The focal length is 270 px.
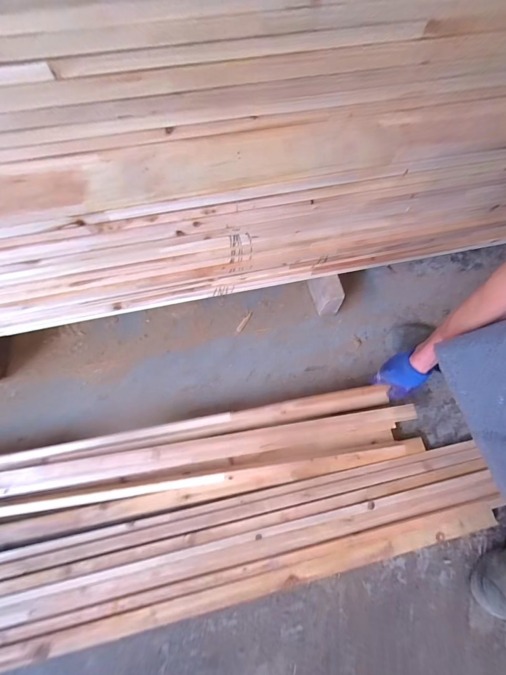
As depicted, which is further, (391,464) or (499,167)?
(391,464)

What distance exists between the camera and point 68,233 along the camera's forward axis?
418mm

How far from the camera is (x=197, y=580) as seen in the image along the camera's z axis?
21.22 inches

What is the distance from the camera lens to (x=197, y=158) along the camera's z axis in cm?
41.0

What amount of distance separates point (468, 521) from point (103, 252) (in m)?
0.915

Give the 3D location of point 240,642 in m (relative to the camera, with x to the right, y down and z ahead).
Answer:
(-0.024, 0.590, 0.517)

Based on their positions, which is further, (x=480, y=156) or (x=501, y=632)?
(x=501, y=632)

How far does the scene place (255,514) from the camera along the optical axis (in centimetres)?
57.9

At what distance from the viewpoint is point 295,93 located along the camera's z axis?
0.390m

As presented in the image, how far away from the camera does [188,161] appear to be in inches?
16.13

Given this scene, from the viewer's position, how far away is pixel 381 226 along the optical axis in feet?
1.856

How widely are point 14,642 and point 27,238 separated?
748 millimetres

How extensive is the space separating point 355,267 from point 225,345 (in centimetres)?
40.2

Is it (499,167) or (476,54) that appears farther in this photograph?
(499,167)

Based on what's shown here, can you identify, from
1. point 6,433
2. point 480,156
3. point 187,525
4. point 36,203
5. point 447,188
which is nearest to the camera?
point 36,203

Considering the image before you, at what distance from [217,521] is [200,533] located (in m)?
0.041

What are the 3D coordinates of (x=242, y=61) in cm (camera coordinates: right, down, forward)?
(-1.4, -36.2, 36.0)

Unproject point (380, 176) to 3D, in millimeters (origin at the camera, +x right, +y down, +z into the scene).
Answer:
(207, -262, 445)

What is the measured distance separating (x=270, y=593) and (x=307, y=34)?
0.923 m

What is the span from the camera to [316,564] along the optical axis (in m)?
0.547

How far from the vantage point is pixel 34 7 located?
327 millimetres

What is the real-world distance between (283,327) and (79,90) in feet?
1.960

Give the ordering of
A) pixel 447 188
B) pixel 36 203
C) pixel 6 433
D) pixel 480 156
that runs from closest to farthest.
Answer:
1. pixel 36 203
2. pixel 480 156
3. pixel 447 188
4. pixel 6 433
